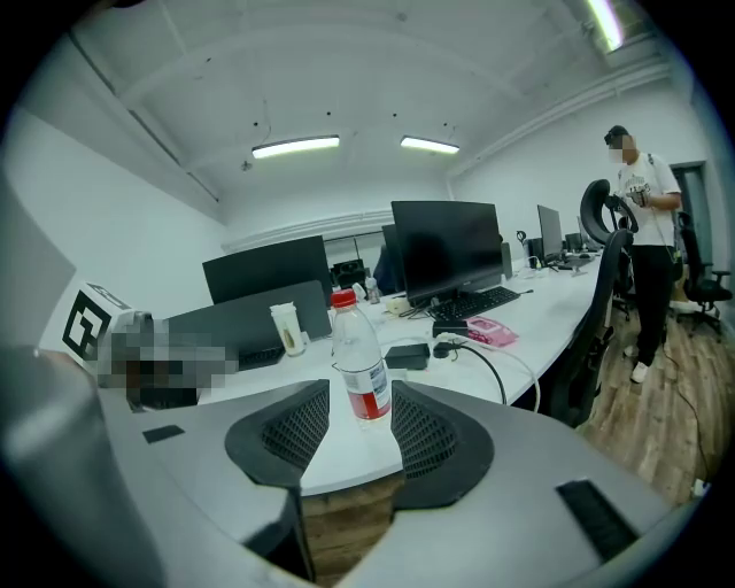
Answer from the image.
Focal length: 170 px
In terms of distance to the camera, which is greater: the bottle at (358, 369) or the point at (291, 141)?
The point at (291, 141).

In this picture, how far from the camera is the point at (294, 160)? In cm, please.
241.9 cm.

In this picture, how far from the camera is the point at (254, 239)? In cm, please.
275.7 cm.

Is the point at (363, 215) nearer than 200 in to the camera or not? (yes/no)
Yes.

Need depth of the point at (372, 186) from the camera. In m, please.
3.141 m.

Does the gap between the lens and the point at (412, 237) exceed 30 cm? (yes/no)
Yes.

